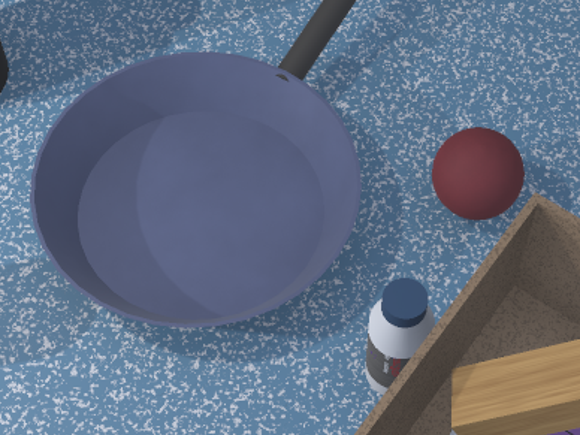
[INFO] depth reading for the bottle at (396, 331): 819mm
[INFO] depth reading for the pan at (205, 177): 989mm
[INFO] depth reading for the spot at pixel (498, 398): 765mm
[INFO] depth reading for the spot at pixel (210, 127): 1014mm
[INFO] depth reading for the spot at pixel (221, 248): 956mm
[INFO] depth reading for the spot at pixel (242, 361): 912mm
